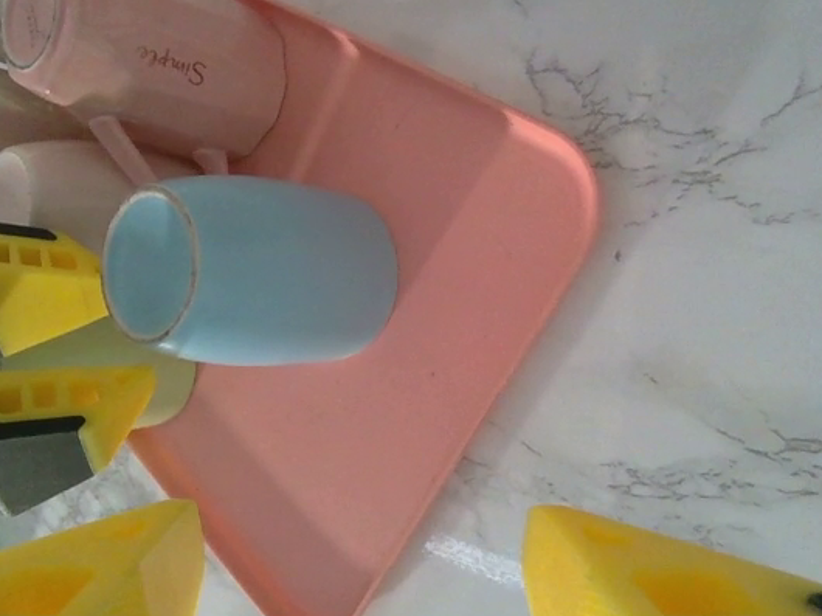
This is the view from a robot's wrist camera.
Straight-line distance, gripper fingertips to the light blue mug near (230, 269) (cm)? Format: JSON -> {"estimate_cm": 13}
